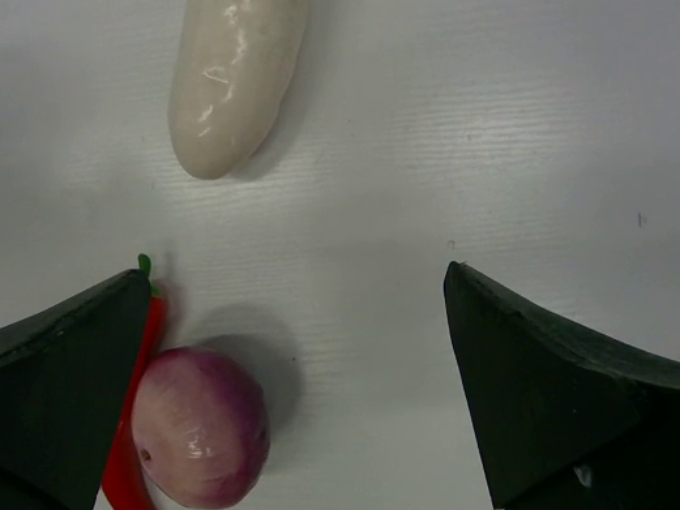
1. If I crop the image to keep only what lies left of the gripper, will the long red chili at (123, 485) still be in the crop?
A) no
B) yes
B) yes
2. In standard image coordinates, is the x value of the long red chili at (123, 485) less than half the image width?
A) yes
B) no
A) yes
